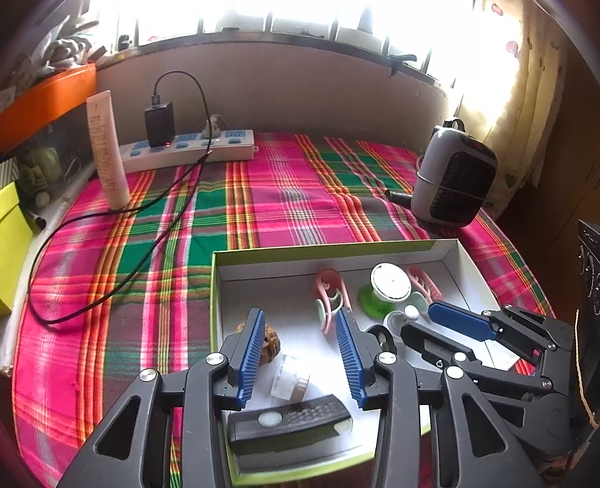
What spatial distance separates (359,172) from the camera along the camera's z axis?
1.150 ft

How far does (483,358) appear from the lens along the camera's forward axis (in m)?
0.15

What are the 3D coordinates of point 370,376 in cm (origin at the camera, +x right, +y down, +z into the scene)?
(2.5, 4.3, 7.2)

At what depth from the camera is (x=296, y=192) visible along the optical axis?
27.7cm

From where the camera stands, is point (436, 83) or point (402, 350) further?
point (436, 83)

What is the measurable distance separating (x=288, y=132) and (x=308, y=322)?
0.44 metres

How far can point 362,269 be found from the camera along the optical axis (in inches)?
8.10

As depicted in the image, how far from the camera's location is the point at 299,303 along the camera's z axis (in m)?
0.18

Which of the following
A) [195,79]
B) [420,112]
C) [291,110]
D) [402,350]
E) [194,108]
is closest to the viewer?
[402,350]

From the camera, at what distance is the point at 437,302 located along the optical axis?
0.502 ft

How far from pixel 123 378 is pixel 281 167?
316 mm

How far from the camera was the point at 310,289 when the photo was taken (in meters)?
0.19

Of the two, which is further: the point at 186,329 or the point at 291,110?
the point at 291,110

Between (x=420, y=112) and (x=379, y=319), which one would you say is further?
(x=420, y=112)

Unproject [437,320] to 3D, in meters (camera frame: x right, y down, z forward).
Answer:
(0.109, 0.052, 0.155)

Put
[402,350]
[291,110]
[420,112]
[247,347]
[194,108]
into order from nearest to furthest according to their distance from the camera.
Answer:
[247,347] → [402,350] → [194,108] → [291,110] → [420,112]

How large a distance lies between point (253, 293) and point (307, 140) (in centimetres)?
35.0

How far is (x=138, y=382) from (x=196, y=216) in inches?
7.76

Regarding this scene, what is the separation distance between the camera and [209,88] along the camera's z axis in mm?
347

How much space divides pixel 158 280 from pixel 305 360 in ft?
0.45

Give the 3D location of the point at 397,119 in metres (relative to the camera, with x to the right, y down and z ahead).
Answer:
(0.255, -0.355, 0.489)

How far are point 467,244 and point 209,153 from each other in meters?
0.39

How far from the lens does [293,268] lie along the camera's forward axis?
0.18m
